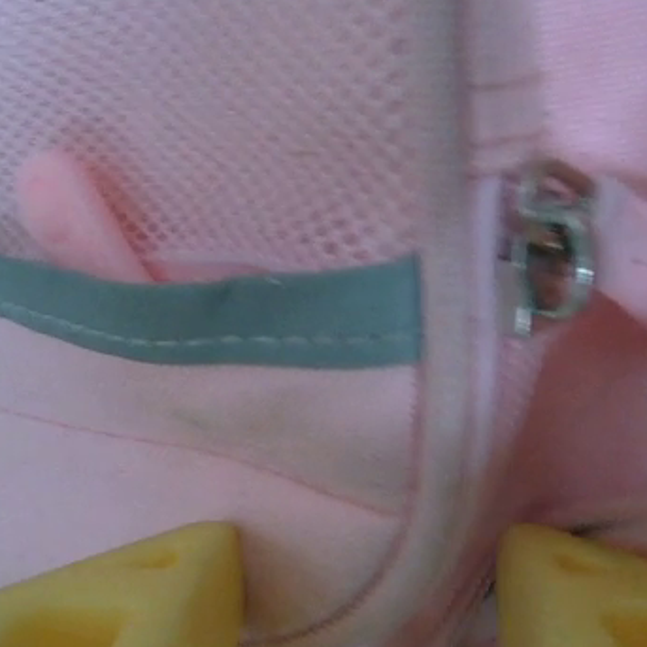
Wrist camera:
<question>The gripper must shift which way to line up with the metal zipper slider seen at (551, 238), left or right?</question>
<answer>Right</answer>
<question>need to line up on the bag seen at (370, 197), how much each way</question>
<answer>Right 0 millimetres / up 45 millimetres</answer>
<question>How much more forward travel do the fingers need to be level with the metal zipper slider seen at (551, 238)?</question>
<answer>Approx. 5 millimetres</answer>
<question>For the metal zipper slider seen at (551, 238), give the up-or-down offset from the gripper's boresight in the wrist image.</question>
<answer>Up 41 millimetres</answer>
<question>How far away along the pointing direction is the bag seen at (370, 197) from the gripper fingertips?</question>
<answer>Approx. 7 millimetres</answer>
